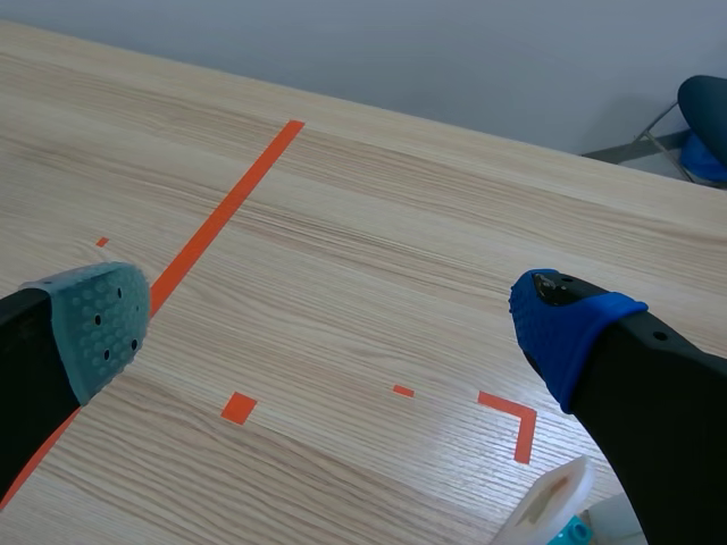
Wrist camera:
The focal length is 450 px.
From the lens, pixel column 370, row 166 is about 471 millimetres away.
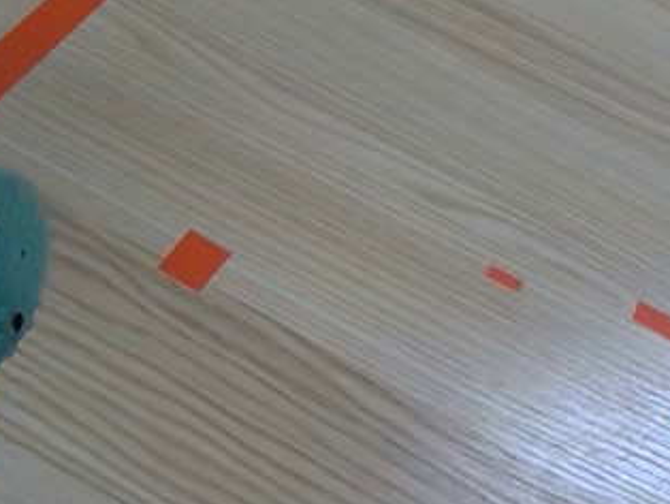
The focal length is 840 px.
From the lens, pixel column 355, row 381 is about 312 millimetres away.
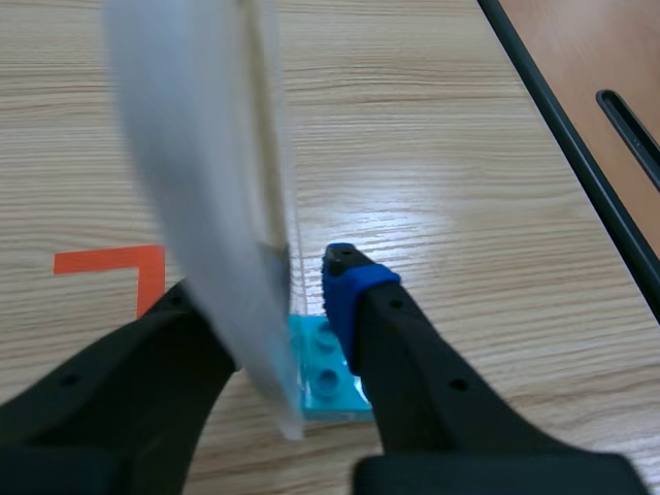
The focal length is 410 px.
From the lens, pixel column 494, row 286 is about 190 millimetres away.
